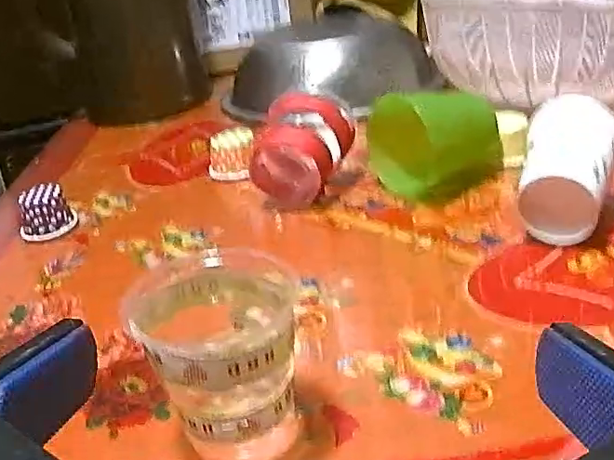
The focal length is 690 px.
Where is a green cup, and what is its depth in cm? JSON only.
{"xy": [432, 143], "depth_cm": 46.4}
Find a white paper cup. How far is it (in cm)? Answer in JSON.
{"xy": [571, 135], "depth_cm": 41.0}
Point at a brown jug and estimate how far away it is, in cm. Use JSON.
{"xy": [132, 43], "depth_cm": 74.3}
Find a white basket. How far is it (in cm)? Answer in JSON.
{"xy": [510, 46], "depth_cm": 56.0}
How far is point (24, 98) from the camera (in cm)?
138.3
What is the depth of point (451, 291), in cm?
38.6
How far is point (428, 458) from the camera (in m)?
0.27
